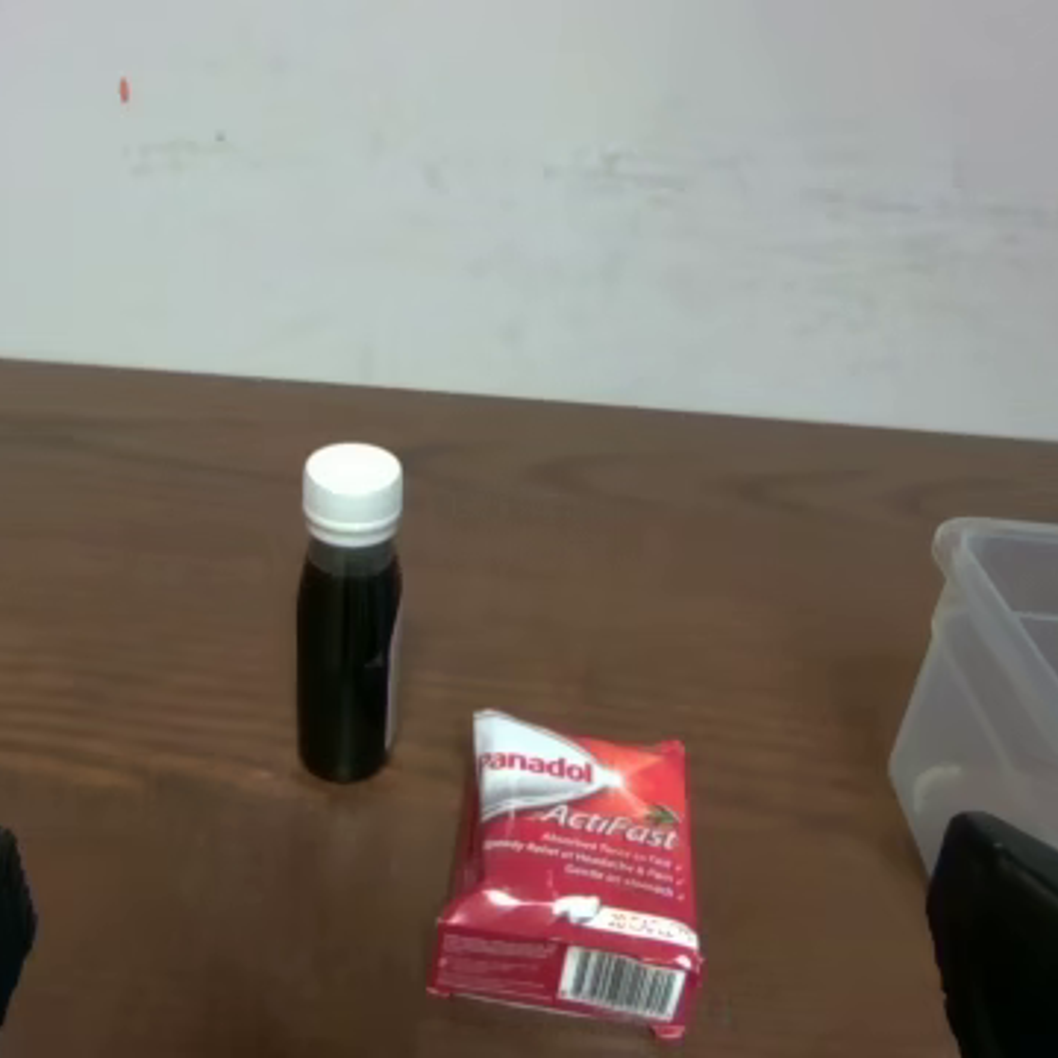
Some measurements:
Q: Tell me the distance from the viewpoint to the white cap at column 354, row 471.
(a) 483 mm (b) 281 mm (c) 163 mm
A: (b)
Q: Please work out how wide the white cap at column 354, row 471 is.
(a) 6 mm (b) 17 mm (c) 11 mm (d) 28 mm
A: (d)
